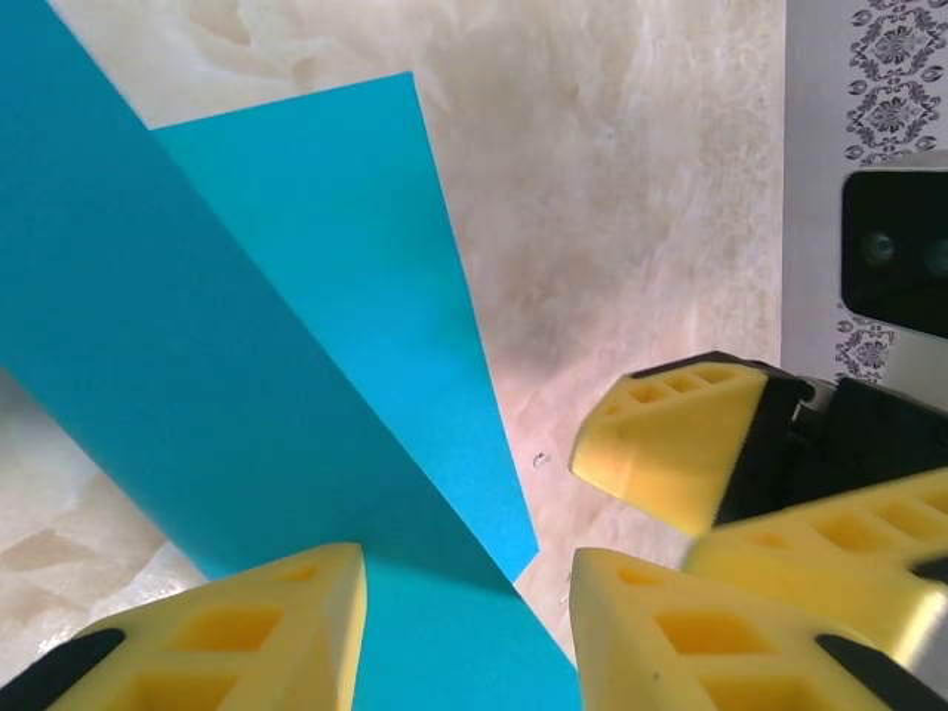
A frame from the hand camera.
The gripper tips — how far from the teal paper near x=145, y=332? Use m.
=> 0.063 metres.
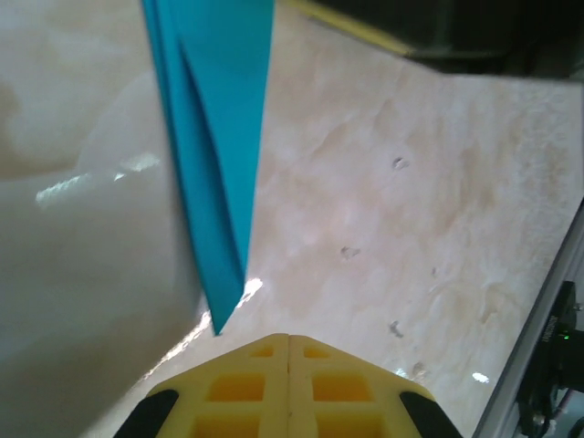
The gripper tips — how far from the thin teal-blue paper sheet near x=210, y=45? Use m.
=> 0.088 metres.
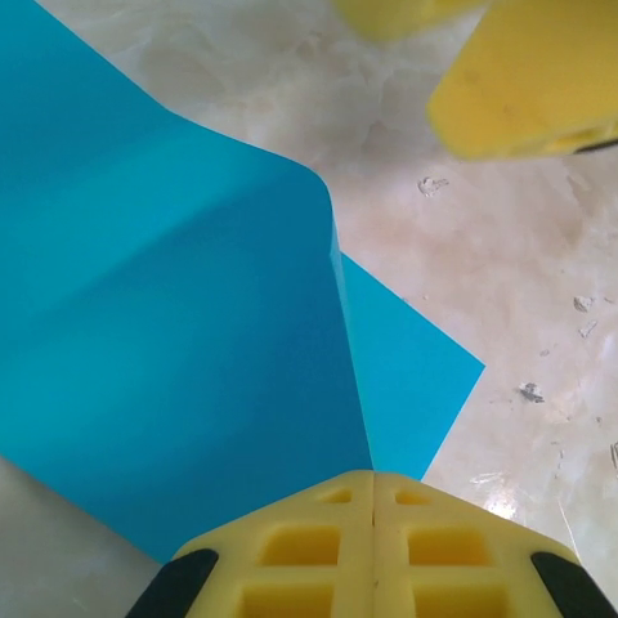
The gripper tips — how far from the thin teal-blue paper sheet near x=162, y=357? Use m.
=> 0.064 metres.
